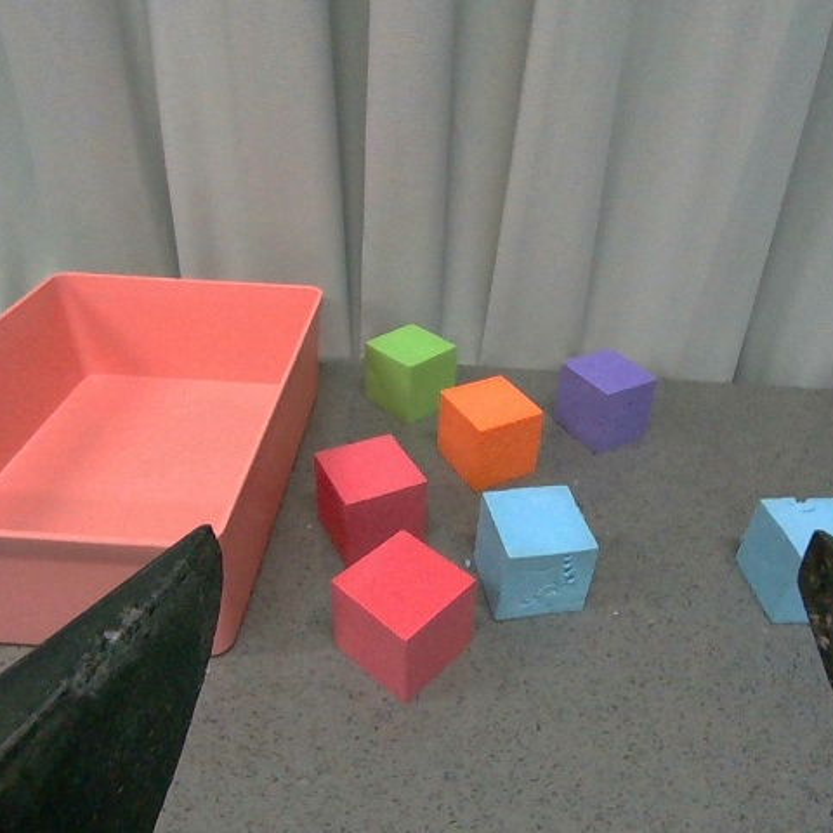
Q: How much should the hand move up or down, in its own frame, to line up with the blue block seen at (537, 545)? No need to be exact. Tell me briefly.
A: You'd move 20cm down.
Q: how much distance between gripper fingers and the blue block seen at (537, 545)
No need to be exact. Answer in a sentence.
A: The straight-line distance between the gripper tips and the blue block seen at (537, 545) is 33cm.
